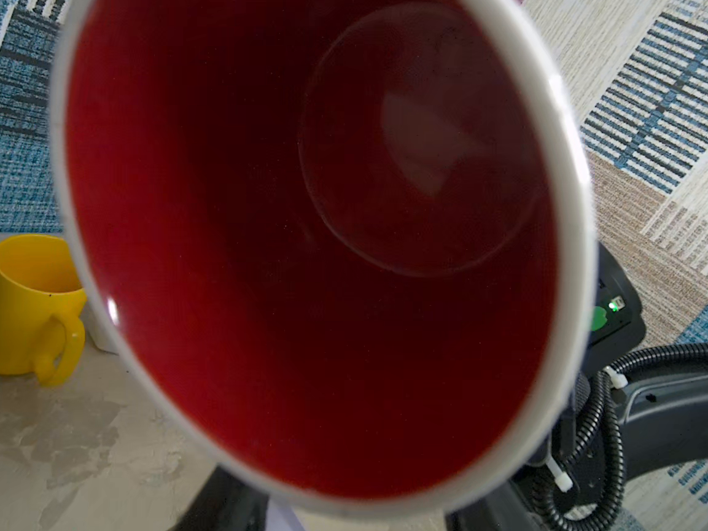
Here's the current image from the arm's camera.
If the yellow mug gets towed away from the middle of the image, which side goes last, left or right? right
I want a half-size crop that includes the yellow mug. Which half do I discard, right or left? right
